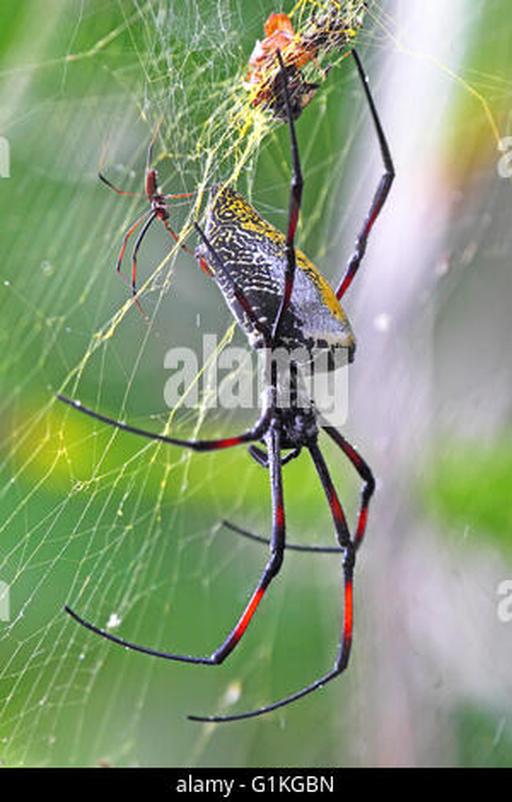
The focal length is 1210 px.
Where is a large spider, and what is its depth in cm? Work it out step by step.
Location: (279, 323)
Edges: (263, 712), (279, 52)
Size in pixels = sqrt((279 - 263)^2 + (712 - 52)^2) = 660 px
True size: about 7.8 cm
Depth = focal length * true size / size in pixels = 1210 * 7.8 / 660 = 14.3 cm
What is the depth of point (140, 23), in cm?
15.4
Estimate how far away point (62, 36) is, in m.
0.149
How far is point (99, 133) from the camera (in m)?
0.170
